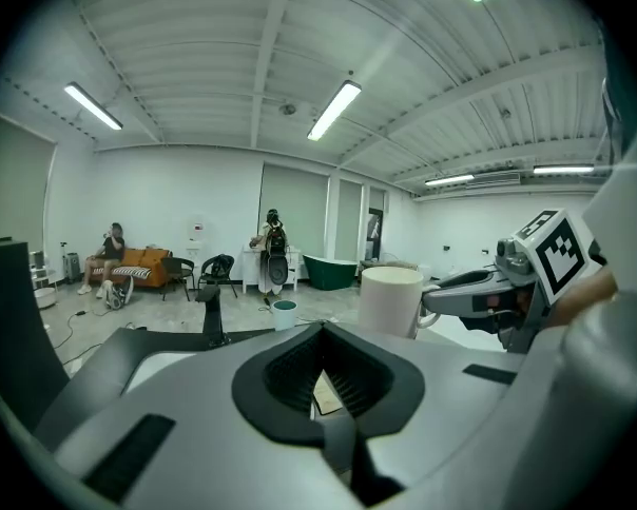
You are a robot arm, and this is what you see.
Looking at the spot at x=261, y=212 and the mug located at x=391, y=300, the camera sits closer to the mug located at x=391, y=300.
Seen from the camera, the spot at x=261, y=241 lies at a depth of 7.8 ft.
Taking the spot at x=406, y=297 as the reference, the spot at x=333, y=203 is farther away by 11.1 ft.
The camera is separated from the spot at x=350, y=169 by 11.0 ft.
Straight-line distance, the mug located at x=391, y=300 to the spot at x=325, y=242: 11.5 ft.
The depth of the spot at x=325, y=242 is 12.0 ft.
From the lens, the spot at x=237, y=136 is about 7.7 ft away.
The spot at x=261, y=241 and the spot at x=333, y=203 are 6.4 ft apart.
